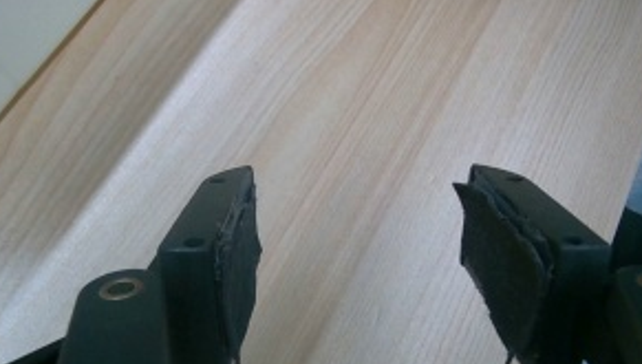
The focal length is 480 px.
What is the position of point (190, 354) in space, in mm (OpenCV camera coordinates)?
(-22, 29, 79)

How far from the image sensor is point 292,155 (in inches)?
7.07

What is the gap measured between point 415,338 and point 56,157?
14.0cm

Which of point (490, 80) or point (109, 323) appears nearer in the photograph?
point (109, 323)

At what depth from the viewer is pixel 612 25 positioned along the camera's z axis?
22.1 centimetres

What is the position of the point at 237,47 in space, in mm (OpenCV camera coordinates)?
(-33, -52, 191)

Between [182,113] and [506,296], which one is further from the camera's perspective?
[182,113]

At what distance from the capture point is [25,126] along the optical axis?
0.170 m

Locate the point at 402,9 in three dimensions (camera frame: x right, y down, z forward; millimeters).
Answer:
(35, -73, 207)

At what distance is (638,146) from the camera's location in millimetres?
202

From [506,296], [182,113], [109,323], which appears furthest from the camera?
[182,113]

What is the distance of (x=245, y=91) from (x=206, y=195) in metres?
0.095

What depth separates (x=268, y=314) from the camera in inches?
6.30

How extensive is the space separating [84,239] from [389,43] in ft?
0.452

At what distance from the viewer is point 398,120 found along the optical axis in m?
0.190

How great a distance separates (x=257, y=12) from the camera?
19.7cm

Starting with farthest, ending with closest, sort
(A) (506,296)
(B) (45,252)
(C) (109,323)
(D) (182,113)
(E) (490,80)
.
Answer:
1. (E) (490,80)
2. (D) (182,113)
3. (B) (45,252)
4. (A) (506,296)
5. (C) (109,323)

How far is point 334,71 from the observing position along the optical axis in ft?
0.635

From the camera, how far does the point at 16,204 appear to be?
0.161 m

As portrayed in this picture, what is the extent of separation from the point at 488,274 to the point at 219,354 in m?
0.054

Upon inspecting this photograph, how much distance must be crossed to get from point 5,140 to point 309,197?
107mm

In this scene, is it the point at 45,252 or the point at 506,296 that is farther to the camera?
the point at 45,252

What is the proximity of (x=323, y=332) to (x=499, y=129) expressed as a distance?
10.8 cm
